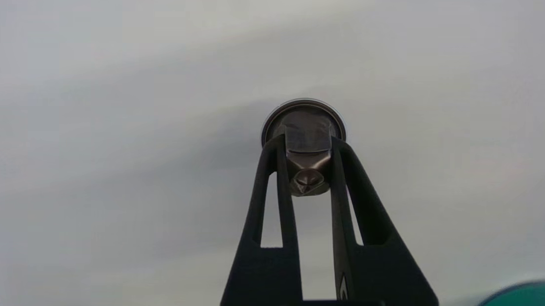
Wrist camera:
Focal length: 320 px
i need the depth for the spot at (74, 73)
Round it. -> 18 centimeters.
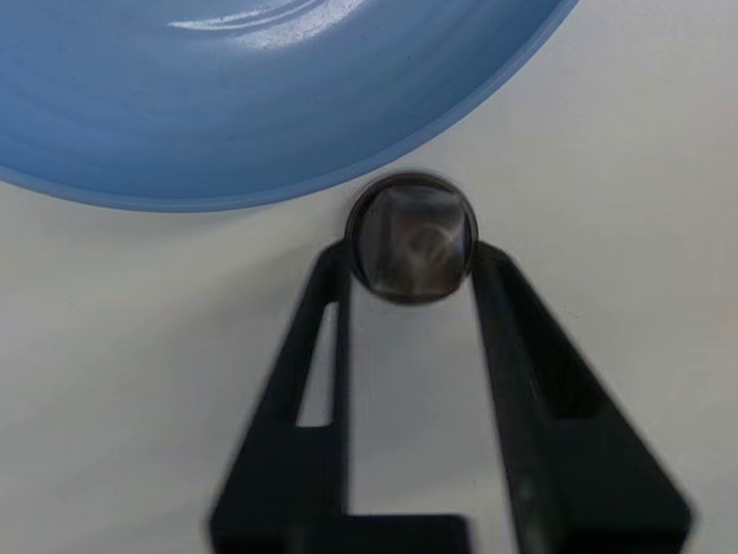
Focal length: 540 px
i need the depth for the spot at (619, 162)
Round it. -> 14 centimeters.
